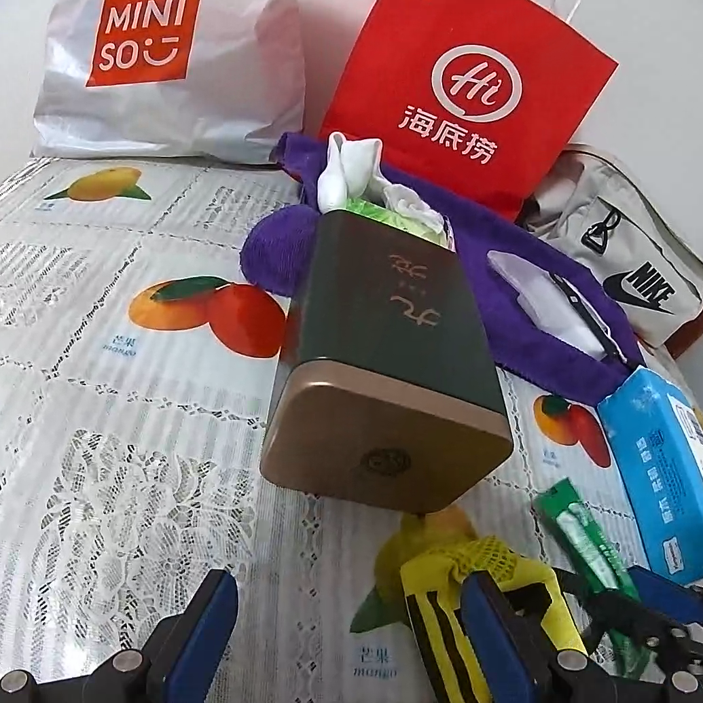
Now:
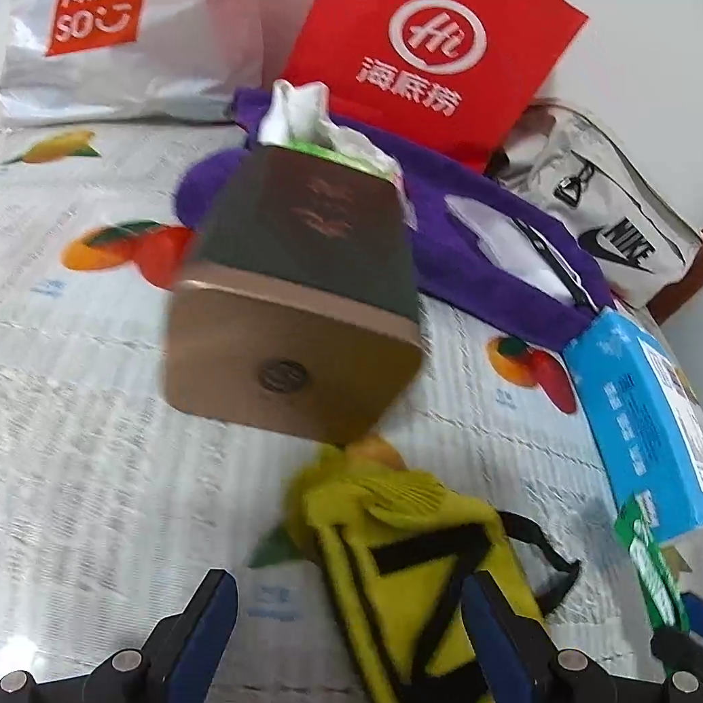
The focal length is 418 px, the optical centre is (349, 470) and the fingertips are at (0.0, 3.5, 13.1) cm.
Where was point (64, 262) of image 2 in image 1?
[132, 318]
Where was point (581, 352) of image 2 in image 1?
[614, 407]
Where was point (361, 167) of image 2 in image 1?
[416, 229]
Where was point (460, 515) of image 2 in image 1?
[528, 577]
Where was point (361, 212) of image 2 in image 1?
[438, 294]
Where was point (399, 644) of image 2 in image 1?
[482, 691]
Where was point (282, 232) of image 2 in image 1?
[378, 321]
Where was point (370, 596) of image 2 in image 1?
[457, 652]
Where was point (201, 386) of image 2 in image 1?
[306, 468]
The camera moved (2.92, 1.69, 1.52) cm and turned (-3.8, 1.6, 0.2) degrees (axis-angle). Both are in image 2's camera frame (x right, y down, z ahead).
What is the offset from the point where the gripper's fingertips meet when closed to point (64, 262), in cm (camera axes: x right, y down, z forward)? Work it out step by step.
In image 1: (132, 318)
Lens distortion: too large to triangulate
Estimated depth ≈ 15.1 cm
Right of the camera ≈ -14.0 cm
Down from the camera ≈ -10.3 cm
Offset = (right, down, depth) - fingertips = (-14.0, -10.3, 15.1) - (0.0, 3.5, 13.1) = (-14.0, -13.8, 2.0) cm
Between the fingers? no
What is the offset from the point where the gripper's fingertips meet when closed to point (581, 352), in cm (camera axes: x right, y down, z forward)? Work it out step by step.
In image 1: (614, 407)
Lens distortion: too large to triangulate
Estimated depth ≈ 25.7 cm
Right of the camera ≈ 16.6 cm
Down from the camera ≈ -8.5 cm
Offset = (right, down, depth) - fingertips = (16.6, -8.5, 25.7) - (0.0, 3.5, 13.1) = (16.6, -12.0, 12.6) cm
Between the fingers? no
